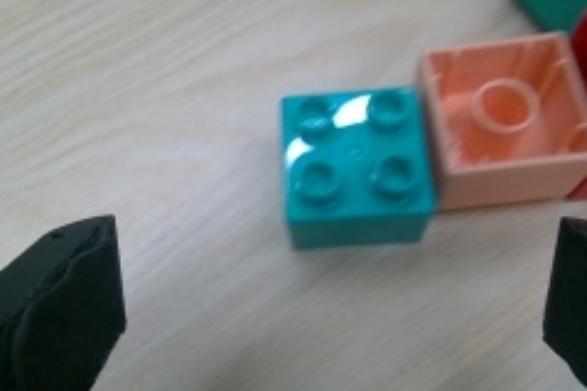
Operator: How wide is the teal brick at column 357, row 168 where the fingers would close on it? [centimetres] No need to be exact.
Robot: 3
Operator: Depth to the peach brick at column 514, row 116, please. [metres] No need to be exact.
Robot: 0.12
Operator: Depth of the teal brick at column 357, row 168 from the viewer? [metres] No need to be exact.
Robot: 0.12
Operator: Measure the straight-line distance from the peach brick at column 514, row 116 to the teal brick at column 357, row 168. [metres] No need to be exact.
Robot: 0.04
